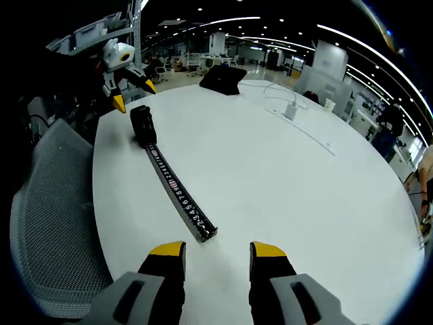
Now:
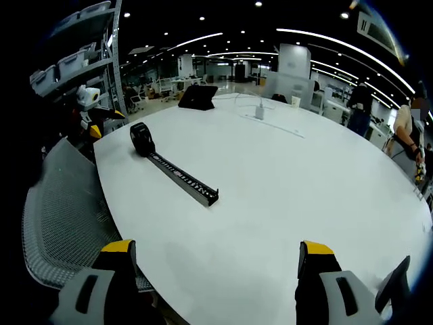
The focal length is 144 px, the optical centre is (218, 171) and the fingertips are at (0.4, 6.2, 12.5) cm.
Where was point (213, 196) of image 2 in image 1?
[210, 232]
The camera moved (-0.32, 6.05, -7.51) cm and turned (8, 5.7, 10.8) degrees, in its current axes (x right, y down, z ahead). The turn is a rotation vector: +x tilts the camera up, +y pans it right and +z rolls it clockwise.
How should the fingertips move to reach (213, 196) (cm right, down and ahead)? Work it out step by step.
In image 1: (210, 232)
Lens distortion: small
With the camera's turn undone = (210, 232) rotated by (-8, -5.7, -10.8) degrees = (209, 260)
Disparity in y = 260 − 196 = 64 px
Pixels from centre = 260 − 171 = 89 px
Depth = (focal length × move down − pixels from centre × move ahead) / disparity = (144 × 6.05 − 89 × (-7.51)) / 64 = (871.2 − (-668.39)) / 64 = 1539.59 / 64 = 24.1 cm
Right of the camera = (x − centre x) × depth / focal length = (213 − 218) × 24.1 / 144 = -0.8 cm
Down from the camera = (y − centre y) × depth / focal length = (196 − 171) × 24.1 / 144 = 4.2 cm
From the fingertips = (right, down, depth) − fingertips = (-0.8, 4.2, 24.1) − (0.4, 6.2, 12.5) = (-1.2, -2.0, 11.6) cm
Would the fingertips close on that exact spot? no
